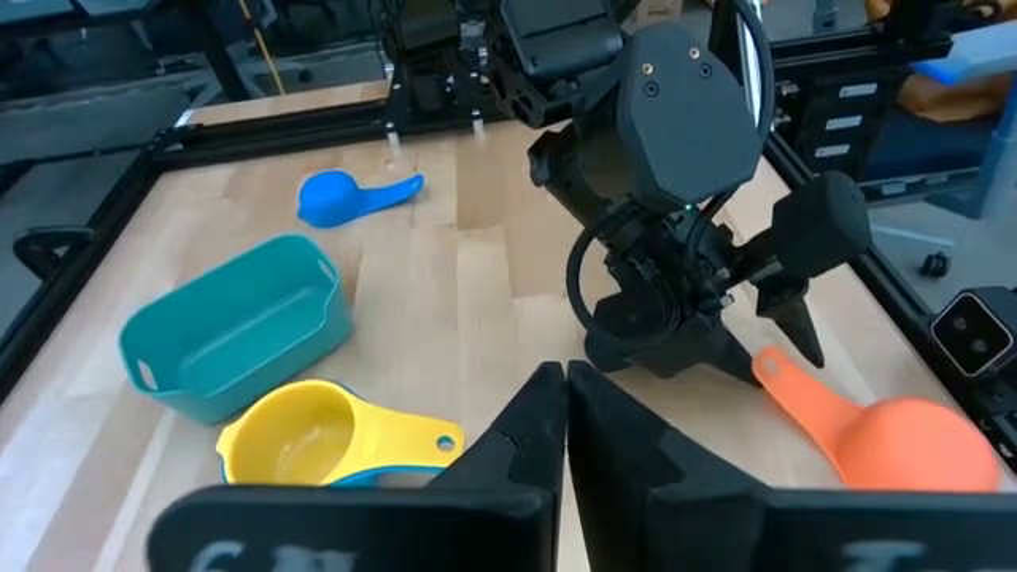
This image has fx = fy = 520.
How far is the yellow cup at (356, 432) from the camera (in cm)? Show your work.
True size ≈ 14.8 cm
Opposite edges: (221, 432), (463, 432)
Size in pixels = 463 − 221 = 242 px
Depth = focal length × true size / size in pixels = 520 × 14.8 / 242 = 31.8 cm
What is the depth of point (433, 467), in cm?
29.6
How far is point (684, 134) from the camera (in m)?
0.22
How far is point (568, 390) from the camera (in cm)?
9.1
